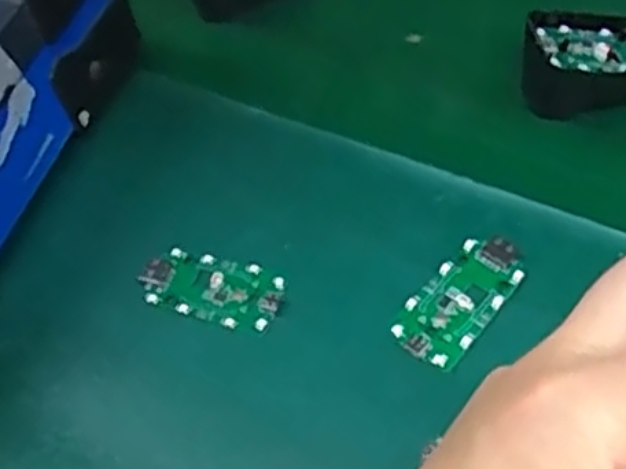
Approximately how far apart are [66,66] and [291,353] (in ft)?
0.57

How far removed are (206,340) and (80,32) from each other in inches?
6.37

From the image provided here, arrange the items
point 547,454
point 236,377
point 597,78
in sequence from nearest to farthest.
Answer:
point 547,454
point 236,377
point 597,78

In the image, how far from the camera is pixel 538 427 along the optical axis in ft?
0.50

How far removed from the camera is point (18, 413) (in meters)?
0.35

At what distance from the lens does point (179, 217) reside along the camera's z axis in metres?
0.41

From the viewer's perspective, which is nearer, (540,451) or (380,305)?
(540,451)

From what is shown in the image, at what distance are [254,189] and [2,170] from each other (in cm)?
11.4

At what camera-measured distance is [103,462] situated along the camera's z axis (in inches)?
13.26

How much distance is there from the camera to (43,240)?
39.8 centimetres

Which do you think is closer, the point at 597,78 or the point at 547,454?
the point at 547,454

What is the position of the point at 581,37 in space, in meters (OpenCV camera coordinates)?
(0.130, -0.095, 0.414)

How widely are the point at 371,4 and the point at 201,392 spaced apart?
3.911ft

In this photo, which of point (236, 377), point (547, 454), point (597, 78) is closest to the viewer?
point (547, 454)

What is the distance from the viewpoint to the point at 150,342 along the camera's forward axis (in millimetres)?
363

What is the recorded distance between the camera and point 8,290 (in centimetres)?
38.7

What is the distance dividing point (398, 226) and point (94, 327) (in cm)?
14.1

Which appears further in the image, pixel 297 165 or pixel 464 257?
pixel 297 165

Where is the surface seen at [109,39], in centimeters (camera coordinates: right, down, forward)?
(-10.3, -9.9, 43.2)

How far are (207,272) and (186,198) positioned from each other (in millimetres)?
50

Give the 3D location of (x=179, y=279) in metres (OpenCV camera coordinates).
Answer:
(-0.059, 0.020, 0.377)

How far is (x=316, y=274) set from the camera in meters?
0.38

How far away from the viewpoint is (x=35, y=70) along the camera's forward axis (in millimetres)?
386
